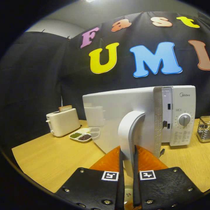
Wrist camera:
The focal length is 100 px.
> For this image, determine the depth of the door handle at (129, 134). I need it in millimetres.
About 101 millimetres
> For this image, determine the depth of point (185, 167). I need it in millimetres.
About 127 millimetres
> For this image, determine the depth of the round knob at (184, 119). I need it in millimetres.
About 203 millimetres
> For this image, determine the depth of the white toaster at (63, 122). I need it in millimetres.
About 546 millimetres
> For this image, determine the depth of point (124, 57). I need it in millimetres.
About 608 millimetres
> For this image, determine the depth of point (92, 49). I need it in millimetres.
About 764 millimetres
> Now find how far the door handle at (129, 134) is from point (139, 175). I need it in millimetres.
About 55 millimetres
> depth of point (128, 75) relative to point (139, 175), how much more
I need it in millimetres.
About 554 millimetres
